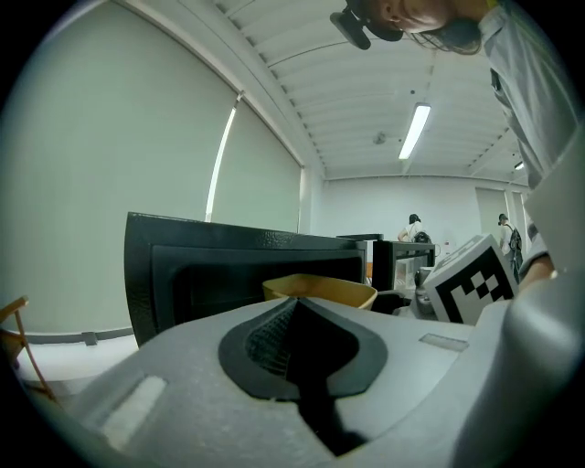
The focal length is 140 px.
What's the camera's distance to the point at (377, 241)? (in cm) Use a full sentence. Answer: The point at (377, 241) sits 27 cm from the camera.
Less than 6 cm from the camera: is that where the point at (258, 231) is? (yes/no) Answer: No
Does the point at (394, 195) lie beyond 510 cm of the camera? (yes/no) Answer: No
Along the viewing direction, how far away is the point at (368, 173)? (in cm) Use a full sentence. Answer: Measured from the camera, the point at (368, 173) is 296 cm away.
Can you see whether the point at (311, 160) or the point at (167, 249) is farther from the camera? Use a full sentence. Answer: Out of the point at (311, 160) and the point at (167, 249), the one further from the camera is the point at (311, 160).
